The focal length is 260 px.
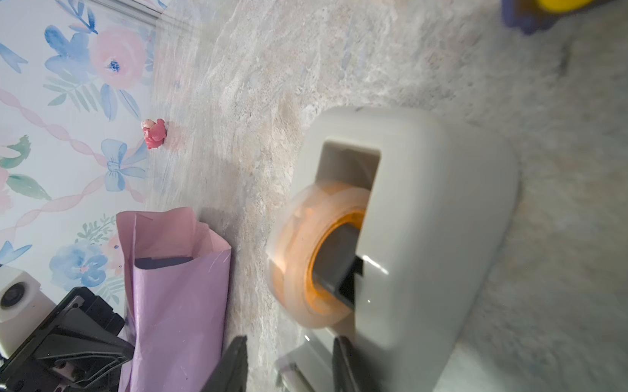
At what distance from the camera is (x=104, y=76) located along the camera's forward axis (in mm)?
645

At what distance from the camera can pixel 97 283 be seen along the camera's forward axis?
0.732 m

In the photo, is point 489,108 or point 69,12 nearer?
point 489,108

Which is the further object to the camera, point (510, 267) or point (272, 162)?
point (272, 162)

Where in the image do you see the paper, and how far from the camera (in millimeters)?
(177, 313), 203 millimeters

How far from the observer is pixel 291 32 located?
18.8 centimetres

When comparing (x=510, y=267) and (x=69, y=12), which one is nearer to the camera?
(x=510, y=267)

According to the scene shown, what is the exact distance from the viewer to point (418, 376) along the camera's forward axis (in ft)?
0.295

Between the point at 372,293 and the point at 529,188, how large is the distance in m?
0.060

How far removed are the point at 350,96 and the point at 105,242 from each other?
89.3 centimetres

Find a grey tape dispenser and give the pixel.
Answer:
(418, 234)

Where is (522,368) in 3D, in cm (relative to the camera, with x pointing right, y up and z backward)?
(6.5, -5.1, -8.5)

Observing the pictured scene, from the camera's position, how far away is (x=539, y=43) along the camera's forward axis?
0.088 meters

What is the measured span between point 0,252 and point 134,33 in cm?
63.4

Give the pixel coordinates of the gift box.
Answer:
[163, 262]

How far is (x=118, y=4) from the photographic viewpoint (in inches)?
24.15

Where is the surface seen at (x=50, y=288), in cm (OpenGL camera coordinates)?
(-75.6, -24.8, -65.9)

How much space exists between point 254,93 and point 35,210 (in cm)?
78.1

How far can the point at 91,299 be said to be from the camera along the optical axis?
0.272 m

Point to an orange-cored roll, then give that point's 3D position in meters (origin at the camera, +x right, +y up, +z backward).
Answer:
(300, 254), at (-0.004, -0.016, -0.075)

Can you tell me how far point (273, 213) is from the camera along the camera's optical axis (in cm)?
19.5
